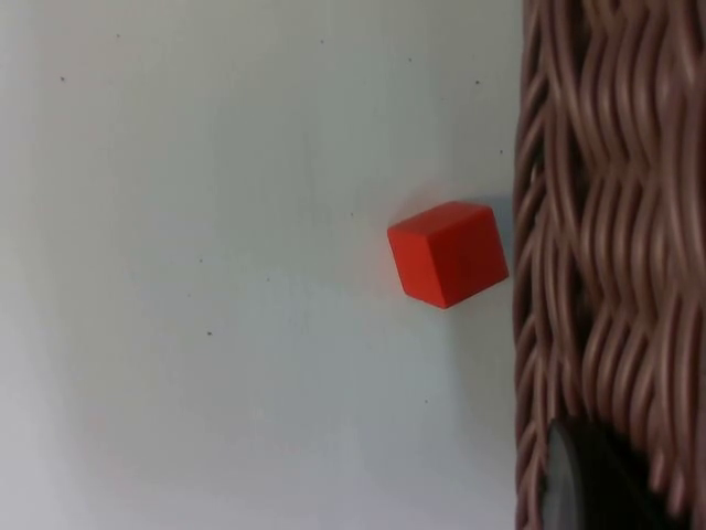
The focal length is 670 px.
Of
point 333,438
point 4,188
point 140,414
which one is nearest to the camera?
point 4,188

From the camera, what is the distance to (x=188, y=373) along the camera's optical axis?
23.2 centimetres

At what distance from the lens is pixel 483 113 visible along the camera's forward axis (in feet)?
0.876

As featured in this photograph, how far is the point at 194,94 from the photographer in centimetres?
22.0

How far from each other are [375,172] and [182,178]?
71 millimetres

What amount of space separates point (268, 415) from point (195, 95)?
0.114 metres

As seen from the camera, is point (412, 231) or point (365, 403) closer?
point (412, 231)

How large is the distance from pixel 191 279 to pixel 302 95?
0.243 ft

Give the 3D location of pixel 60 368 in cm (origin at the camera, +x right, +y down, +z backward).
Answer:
(-9.3, 2.9, -21.4)

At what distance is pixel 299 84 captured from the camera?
0.768 ft

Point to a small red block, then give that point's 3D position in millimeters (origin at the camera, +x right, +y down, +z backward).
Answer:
(447,254), at (31, -8, -235)

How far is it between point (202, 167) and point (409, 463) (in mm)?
143

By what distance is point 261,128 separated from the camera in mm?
231

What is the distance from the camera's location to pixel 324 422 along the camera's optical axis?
25.7 centimetres

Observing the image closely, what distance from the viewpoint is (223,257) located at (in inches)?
9.10

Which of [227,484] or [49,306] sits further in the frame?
[227,484]

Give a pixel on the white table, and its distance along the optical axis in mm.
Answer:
(221, 275), 232 mm

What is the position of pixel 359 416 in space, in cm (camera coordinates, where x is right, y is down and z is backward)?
(0.1, 5.4, -26.3)

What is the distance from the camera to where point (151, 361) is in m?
0.226
